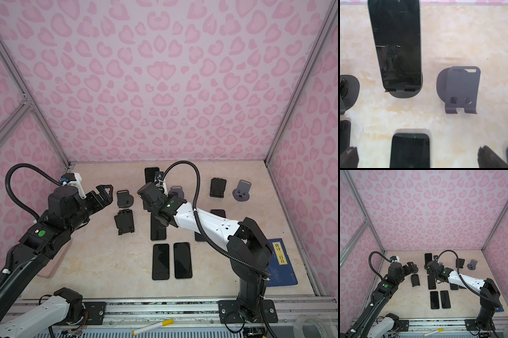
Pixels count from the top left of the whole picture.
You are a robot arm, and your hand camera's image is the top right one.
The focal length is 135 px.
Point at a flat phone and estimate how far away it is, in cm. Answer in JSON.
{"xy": [408, 163], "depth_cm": 23.4}
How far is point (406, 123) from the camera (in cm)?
27.0
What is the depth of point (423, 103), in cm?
28.3
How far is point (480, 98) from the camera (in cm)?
28.0
